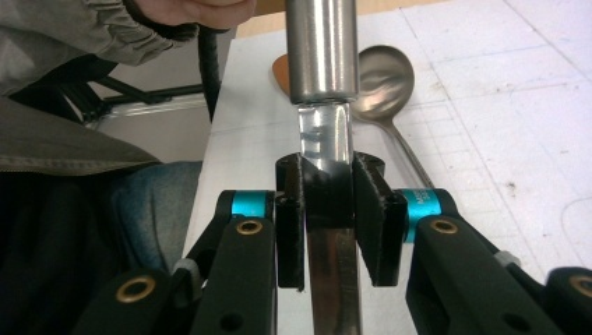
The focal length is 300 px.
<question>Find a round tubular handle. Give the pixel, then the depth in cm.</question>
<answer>(321, 48), 8.7 cm</answer>
